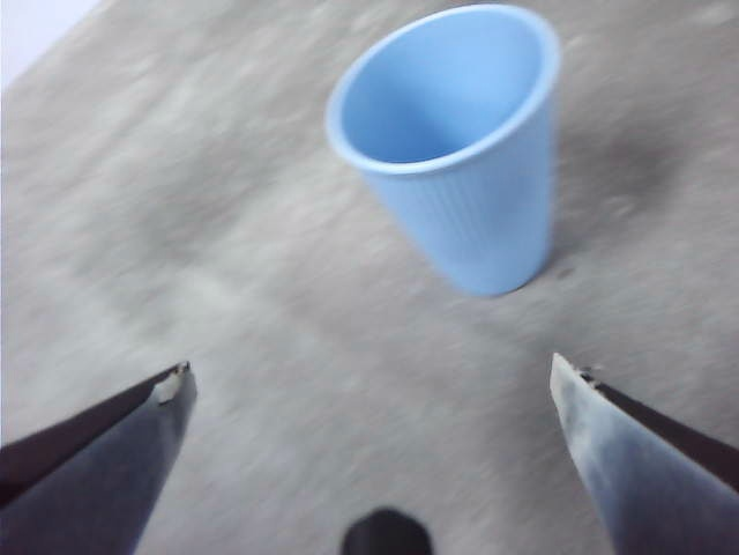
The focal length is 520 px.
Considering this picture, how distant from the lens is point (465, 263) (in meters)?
0.223

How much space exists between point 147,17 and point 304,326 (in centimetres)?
51.7

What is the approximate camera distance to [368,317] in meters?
0.275

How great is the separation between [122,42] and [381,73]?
51.6 centimetres

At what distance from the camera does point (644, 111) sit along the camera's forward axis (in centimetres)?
28.0

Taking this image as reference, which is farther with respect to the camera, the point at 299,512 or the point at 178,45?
the point at 178,45

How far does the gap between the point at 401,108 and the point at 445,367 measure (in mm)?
119

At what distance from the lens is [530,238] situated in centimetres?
21.9

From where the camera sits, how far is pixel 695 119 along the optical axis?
26.5cm

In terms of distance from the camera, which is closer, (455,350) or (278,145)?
(455,350)

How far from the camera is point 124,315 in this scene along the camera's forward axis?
0.346 m

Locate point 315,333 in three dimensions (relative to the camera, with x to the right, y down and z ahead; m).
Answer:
(-0.034, 0.031, 0.282)

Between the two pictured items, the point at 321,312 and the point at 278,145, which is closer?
the point at 321,312

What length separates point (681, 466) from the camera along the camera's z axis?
8.8cm

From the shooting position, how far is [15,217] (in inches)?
18.51

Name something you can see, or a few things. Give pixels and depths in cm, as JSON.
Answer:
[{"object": "cup", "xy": [462, 152], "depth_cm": 16.4}]

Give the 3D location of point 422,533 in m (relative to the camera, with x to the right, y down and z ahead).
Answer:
(0.017, 0.103, 0.209)

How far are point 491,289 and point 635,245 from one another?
0.068m
